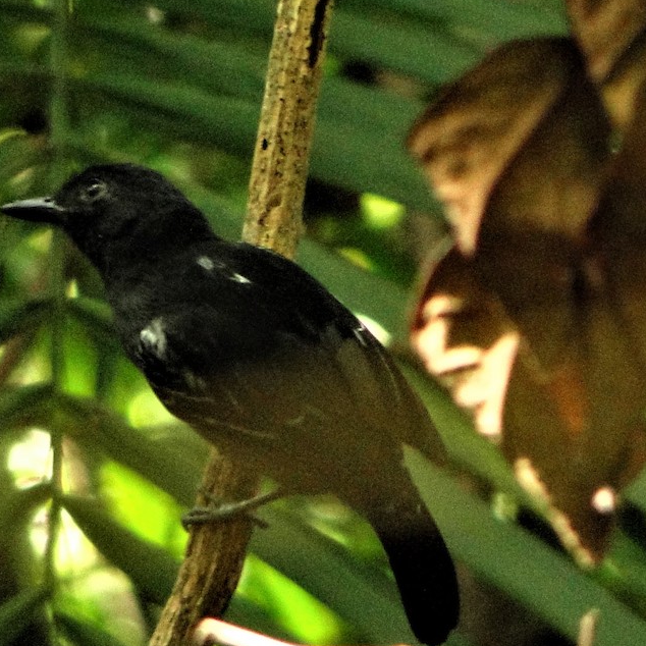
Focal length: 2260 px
Camera-wise, the spot at pixel x=386, y=483 or the spot at pixel x=595, y=147, which is closer? Answer in a sentence. -> Pretty sure it's the spot at pixel x=595, y=147.
Find the distance between the brown dried leaf seen at x=522, y=178 and the camera. Answer in a sentence. -> I'd estimate 55.4 cm.
Camera distance of the spot at pixel x=606, y=88? Answer in a sentence. -> I'd estimate 54.3 cm.
From where this photo was taken, how far away is the spot at pixel x=614, y=219? Tell me briefly. -> Somewhere near 55.2 cm.
What is the distance between the brown dried leaf seen at x=522, y=178 and the spot at pixel x=386, y=483, measured point to point? Tell me briefly. -> Looks like 24.8 cm.
